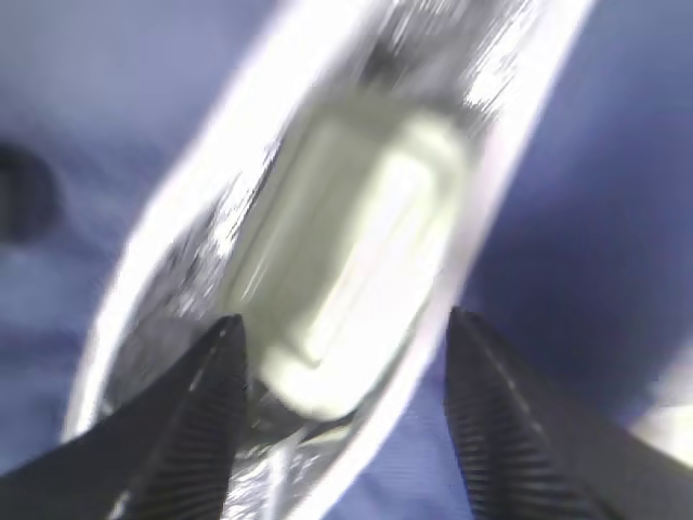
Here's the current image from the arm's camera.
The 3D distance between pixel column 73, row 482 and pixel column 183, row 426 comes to 2 cm.
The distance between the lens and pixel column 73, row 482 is 6 cm.
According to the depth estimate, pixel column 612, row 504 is 6 cm from the camera.
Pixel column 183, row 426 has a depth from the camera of 8 cm.
